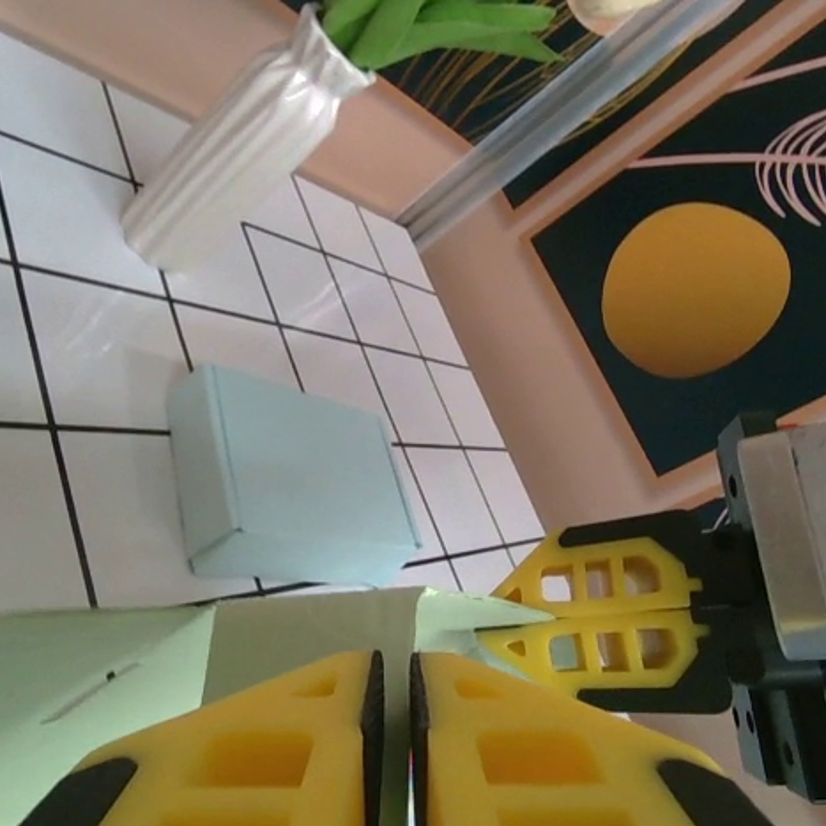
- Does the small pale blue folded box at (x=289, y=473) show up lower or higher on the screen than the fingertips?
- Higher
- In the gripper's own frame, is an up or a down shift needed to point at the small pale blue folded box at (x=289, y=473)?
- Down
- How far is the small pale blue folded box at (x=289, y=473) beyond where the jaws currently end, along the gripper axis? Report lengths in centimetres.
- 27.3 centimetres
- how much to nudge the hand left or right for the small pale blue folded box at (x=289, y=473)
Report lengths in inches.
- Left 2.3 inches
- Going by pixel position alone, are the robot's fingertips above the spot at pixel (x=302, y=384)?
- No
